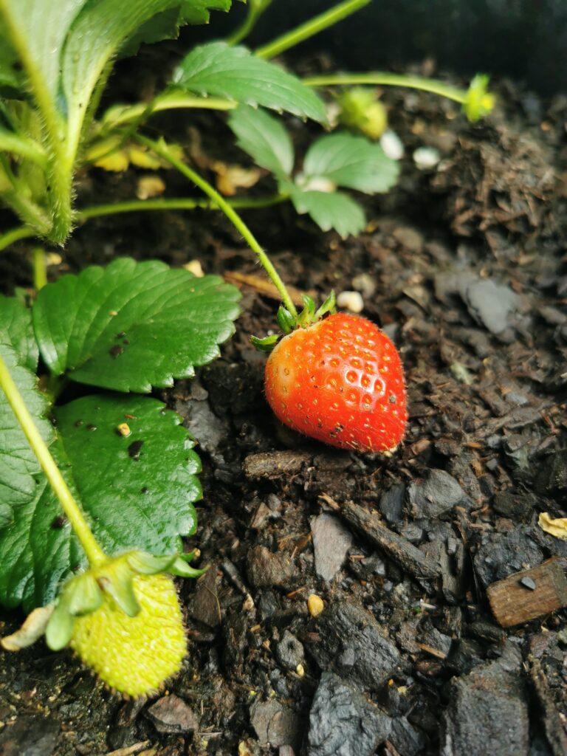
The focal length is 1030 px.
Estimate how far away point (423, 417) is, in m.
0.222
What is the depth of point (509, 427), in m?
0.222
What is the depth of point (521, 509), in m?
0.207
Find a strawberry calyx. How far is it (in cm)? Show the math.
Position in the image: (111, 589)
Edge pixels: (45, 628), (196, 549)
Span in the image = sqrt((196 - 45)^2 + (628 - 549)^2) = 170 px
Actual span: about 2.8 cm
Distance = focal length * actual span / span in the image = 1030 * 2.8 / 170 = 17.0 cm
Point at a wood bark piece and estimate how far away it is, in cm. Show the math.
Position in the image: (390, 542)
Edge pixels: (341, 506), (436, 576)
Span in the image = sqrt((436 - 341)^2 + (576 - 506)^2) = 118 px
Actual span: about 2.3 cm
Distance = focal length * actual span / span in the image = 1030 * 2.3 / 118 = 20.1 cm
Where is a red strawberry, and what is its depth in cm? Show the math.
Position in the image: (339, 384)
Edge pixels: (277, 343), (404, 430)
Span in the image = sqrt((404 - 277)^2 + (430 - 343)^2) = 154 px
Actual span: about 3.1 cm
Distance = focal length * actual span / span in the image = 1030 * 3.1 / 154 = 20.7 cm
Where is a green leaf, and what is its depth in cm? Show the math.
Position in the image: (133, 324)
Edge pixels: (35, 331), (238, 314)
Span in the image = sqrt((238 - 35)^2 + (331 - 314)^2) = 204 px
Actual span: about 4.2 cm
Distance = focal length * actual span / span in the image = 1030 * 4.2 / 204 = 21.2 cm
